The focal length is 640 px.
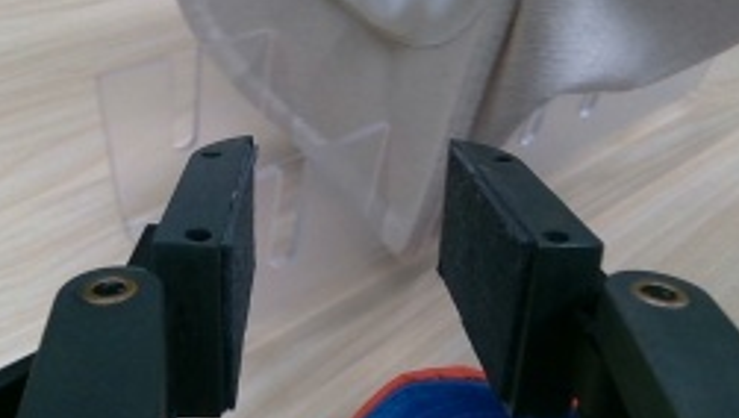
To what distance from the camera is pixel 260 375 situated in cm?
20.2

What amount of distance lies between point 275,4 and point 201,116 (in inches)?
1.86

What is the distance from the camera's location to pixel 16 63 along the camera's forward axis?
0.998ft

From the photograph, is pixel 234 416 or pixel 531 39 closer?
pixel 531 39

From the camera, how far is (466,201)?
104 millimetres

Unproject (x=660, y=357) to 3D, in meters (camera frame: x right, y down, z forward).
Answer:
(0.029, 0.015, 0.067)

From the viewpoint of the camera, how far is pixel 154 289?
0.073 m

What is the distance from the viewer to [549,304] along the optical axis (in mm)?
84

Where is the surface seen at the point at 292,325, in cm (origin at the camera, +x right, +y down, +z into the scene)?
(-2.6, 3.9, 21.7)

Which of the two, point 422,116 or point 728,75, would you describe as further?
point 728,75

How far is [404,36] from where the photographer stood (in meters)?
0.175

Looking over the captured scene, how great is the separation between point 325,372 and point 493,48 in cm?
13.0

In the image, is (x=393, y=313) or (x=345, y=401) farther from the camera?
(x=393, y=313)

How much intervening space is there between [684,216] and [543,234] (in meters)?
0.233

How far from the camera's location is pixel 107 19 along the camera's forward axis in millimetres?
345

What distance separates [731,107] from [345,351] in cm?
27.0

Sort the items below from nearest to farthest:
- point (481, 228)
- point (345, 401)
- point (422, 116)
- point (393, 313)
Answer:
point (481, 228), point (422, 116), point (345, 401), point (393, 313)

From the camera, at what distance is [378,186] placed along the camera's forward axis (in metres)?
0.207

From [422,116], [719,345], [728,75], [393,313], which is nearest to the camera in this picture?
[719,345]

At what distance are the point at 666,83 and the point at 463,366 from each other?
0.206 m

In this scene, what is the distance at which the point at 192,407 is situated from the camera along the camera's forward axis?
0.084m

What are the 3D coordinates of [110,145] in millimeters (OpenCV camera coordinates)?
(-88, -21, 209)
